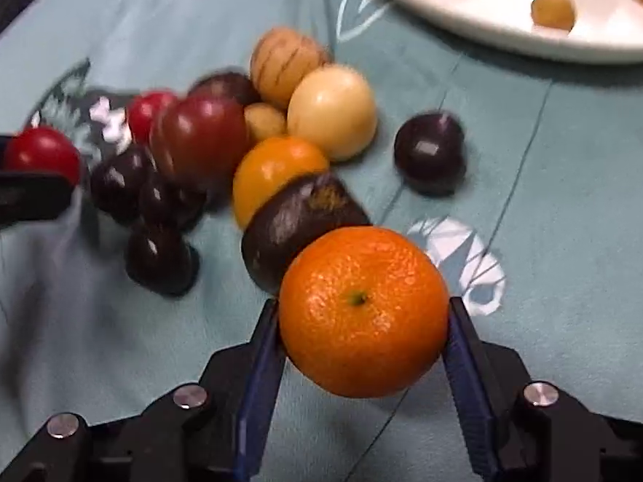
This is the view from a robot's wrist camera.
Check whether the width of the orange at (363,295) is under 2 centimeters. No.
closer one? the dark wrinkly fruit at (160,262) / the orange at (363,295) The orange.
